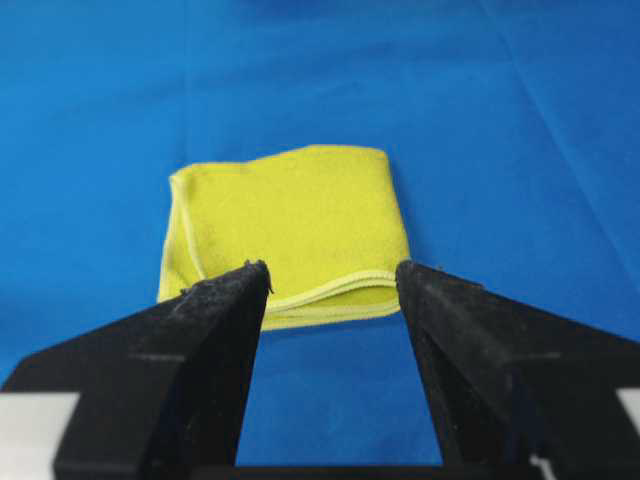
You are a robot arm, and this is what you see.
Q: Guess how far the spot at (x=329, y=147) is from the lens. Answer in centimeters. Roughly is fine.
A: Around 47 centimeters.
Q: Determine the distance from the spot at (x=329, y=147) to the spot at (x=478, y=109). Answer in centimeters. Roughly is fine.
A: Around 13 centimeters.
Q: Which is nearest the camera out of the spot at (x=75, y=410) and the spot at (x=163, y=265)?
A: The spot at (x=75, y=410).
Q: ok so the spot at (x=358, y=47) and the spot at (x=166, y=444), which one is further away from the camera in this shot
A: The spot at (x=358, y=47).
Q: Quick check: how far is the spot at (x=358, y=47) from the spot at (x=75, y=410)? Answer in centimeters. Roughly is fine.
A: Around 54 centimeters.
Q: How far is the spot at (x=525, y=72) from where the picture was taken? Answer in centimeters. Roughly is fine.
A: Around 53 centimeters.
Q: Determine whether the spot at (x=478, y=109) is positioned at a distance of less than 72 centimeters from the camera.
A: Yes.
